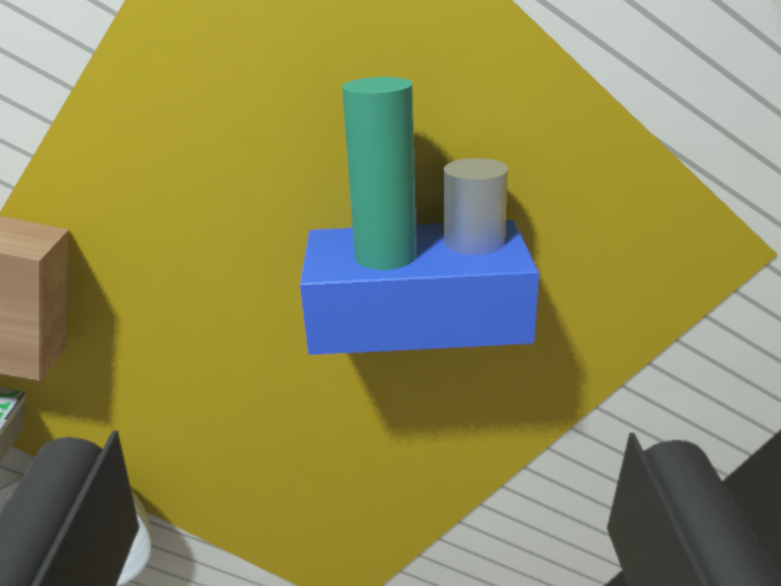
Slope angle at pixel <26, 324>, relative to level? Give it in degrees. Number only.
0
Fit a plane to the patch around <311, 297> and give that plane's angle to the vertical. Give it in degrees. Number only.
90
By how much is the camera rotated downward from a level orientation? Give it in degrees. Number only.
61
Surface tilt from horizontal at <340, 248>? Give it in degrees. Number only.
90
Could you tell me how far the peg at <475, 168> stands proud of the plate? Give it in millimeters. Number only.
25
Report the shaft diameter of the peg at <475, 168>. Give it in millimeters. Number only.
20
